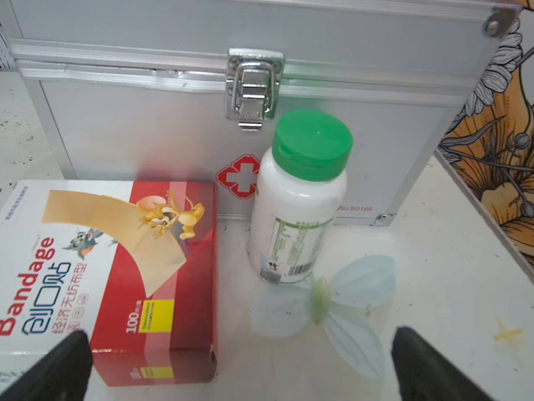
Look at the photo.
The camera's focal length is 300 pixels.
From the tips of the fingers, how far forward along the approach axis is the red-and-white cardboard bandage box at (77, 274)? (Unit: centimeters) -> 5.5
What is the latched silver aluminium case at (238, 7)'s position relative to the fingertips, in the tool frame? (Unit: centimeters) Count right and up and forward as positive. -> [-0.3, 8.7, 9.9]
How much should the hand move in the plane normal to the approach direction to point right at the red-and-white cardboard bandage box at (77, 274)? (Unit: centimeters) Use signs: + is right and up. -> [-8.6, -2.9]
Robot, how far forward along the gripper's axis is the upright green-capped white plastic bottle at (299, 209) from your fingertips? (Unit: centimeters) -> 7.0
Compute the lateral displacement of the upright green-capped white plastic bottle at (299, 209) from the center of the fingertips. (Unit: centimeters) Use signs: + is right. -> 2.9
